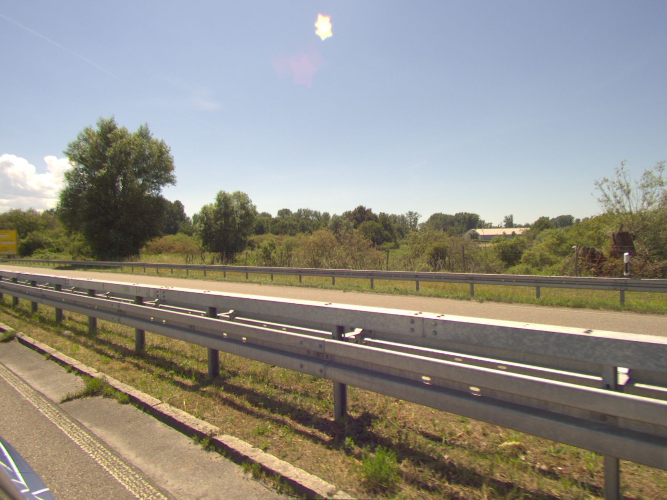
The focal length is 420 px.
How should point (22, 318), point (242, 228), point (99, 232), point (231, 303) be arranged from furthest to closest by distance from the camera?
point (242, 228), point (99, 232), point (231, 303), point (22, 318)

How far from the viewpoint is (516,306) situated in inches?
436

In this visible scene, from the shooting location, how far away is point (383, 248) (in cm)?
2978

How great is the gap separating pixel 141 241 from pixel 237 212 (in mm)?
21502

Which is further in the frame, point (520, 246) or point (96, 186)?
point (96, 186)

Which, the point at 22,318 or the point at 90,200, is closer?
the point at 22,318

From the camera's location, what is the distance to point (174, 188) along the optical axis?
48.3 m

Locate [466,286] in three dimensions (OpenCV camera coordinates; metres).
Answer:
(4.97, 1.34, 15.52)

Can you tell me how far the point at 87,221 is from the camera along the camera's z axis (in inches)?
1622

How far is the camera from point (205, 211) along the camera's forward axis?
60128 mm

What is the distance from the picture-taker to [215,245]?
2336 inches

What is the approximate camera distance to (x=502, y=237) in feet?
100

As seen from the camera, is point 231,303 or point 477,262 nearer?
point 231,303

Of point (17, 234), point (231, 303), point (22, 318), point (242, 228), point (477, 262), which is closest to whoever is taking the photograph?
point (22, 318)

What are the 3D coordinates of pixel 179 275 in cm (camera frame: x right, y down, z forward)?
(-1060, 174, 2875)

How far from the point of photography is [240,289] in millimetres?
18179

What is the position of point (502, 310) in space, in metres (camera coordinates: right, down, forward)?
(4.30, 1.49, 10.54)

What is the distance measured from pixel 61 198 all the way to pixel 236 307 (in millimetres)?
40072

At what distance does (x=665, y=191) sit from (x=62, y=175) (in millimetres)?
51448

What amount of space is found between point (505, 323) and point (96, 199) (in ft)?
141

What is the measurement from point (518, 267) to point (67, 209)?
140 ft

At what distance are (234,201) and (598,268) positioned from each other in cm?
5322

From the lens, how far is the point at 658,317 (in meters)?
9.03
